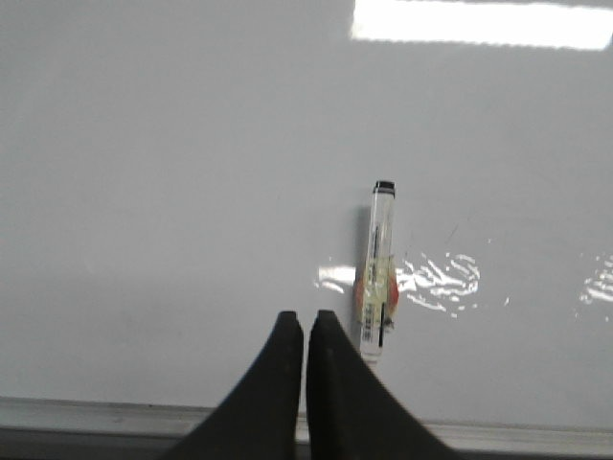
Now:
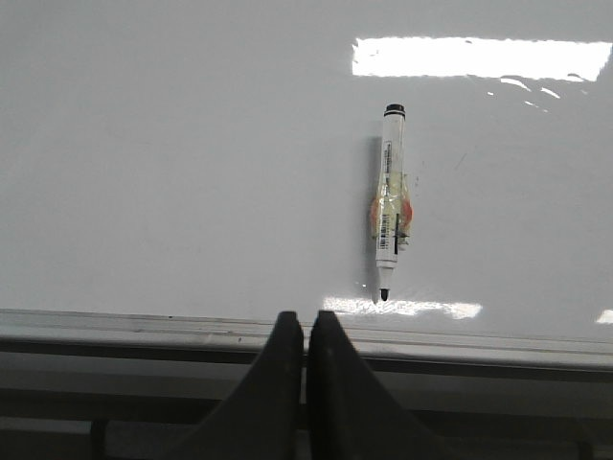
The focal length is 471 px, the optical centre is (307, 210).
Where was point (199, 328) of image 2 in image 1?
[179, 417]
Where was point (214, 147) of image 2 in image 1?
[194, 220]
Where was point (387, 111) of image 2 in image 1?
[377, 188]
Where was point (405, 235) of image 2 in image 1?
[391, 321]
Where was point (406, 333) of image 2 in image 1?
hidden
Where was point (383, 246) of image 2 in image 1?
[368, 339]
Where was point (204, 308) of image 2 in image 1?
[184, 395]
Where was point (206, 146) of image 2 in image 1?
[186, 219]
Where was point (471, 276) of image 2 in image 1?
[458, 359]
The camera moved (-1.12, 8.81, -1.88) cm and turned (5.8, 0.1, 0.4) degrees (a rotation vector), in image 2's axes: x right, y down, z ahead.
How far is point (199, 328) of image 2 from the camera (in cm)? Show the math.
Same point in image 1: (179, 417)
Lens distortion: small
Without the rotation = (179, 417) rotated by (-5.8, -0.1, -0.4) degrees = (173, 478)
Parallax in y = 478 - 328 = 150 px
Pixels from centre = 478 - 210 = 268 px
Depth = (focal length * move down - pixels from centre * move ahead) / parallax = (471 * 8.81 - 268 * (-1.88)) / 150 = (4149.51 - (-503.84)) / 150 = 4653.35 / 150 = 31.0 cm
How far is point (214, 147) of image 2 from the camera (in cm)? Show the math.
Same point in image 1: (194, 220)
Lens distortion: small
Without the rotation = (194, 220) rotated by (-5.8, -0.1, -0.4) degrees = (193, 269)
Parallax in y = 269 - 147 = 122 px
Pixels from centre = 269 - 210 = 59 px
Depth = (focal length * move down - pixels from centre * move ahead) / parallax = (471 * 8.81 - 59 * (-1.88)) / 122 = (4149.51 - (-110.92)) / 122 = 4260.43 / 122 = 34.9 cm
